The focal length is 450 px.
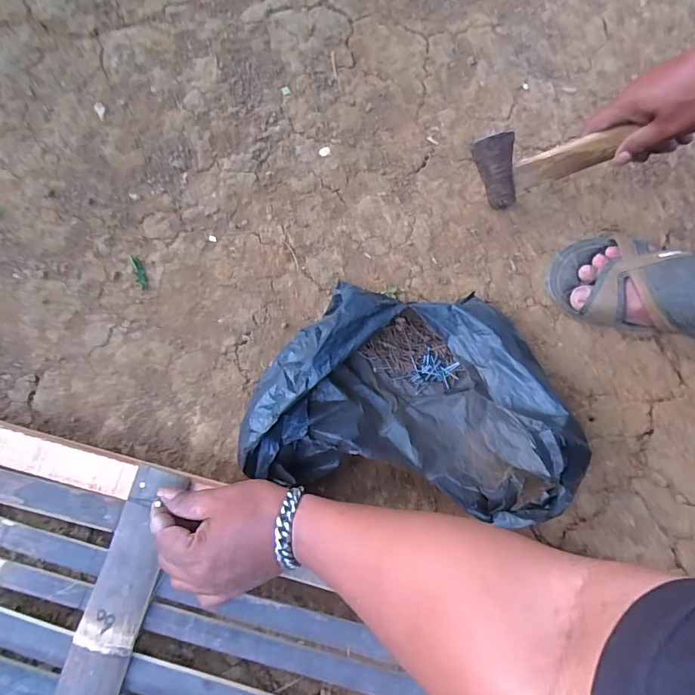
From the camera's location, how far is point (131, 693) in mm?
382

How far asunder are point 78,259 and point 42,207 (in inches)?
3.34

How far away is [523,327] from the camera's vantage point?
52.0cm

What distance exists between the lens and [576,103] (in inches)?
23.61

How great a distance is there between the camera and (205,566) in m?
0.332

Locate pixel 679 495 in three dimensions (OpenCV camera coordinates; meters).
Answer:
(0.355, 0.159, 0.483)

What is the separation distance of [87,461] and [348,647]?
0.289 meters

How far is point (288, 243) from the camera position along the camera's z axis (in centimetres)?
54.1

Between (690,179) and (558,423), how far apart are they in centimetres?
42.0

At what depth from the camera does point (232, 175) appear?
1.855 ft

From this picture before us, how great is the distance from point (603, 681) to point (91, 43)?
823 mm

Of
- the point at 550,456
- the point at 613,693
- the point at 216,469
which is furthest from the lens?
the point at 216,469

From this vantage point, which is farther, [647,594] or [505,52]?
[505,52]

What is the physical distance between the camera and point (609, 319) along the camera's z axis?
0.509m

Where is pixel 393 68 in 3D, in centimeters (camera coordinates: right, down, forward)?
(6.3, -38.1, 61.7)

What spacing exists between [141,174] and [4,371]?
11.01 inches

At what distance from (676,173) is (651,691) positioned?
2.086 ft

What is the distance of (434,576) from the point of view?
24.3cm

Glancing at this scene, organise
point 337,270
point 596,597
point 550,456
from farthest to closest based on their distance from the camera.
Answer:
point 337,270
point 550,456
point 596,597

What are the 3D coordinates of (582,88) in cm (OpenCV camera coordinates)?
(31.5, -34.8, 60.7)

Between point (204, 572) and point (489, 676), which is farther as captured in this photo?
point (204, 572)

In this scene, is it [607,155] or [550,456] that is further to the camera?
[607,155]

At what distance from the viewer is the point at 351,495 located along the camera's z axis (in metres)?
0.476
